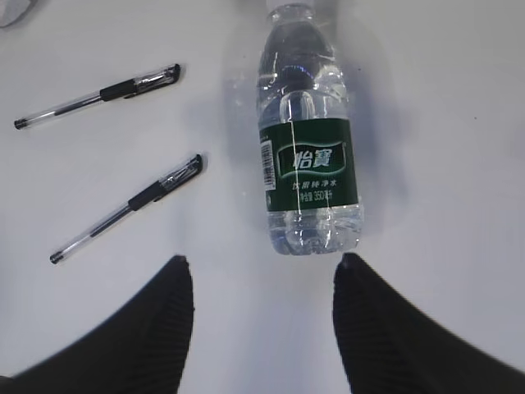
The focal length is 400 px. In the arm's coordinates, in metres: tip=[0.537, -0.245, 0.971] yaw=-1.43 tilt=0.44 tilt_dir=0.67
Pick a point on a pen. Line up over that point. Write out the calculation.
Pen: pixel (165, 77)
Spot straight below the gripper: (302, 214)
Gap right in the picture ≈ -0.114 m
Gap up in the picture ≈ 0.096 m
Picture right, in the arm's axes = (cos(yaw), sin(yaw)) = (cos(-1.43), sin(-1.43)) = (0.140, -0.990)
Picture up, in the arm's axes = (-sin(yaw), cos(yaw)) = (0.990, 0.140)
Move = gap right · picture right + gap up · picture up = -0.114 · (0.140, -0.990) + 0.096 · (0.990, 0.140) = (0.079, 0.126) m
New position = tip + move = (0.537, -0.245) + (0.079, 0.126) = (0.616, -0.119) m
Distance to move = √(0.079² + 0.126²) = 0.149 m
Lined up before moving (within 0.02 m)? 0.149 ≥ 0.02, so no
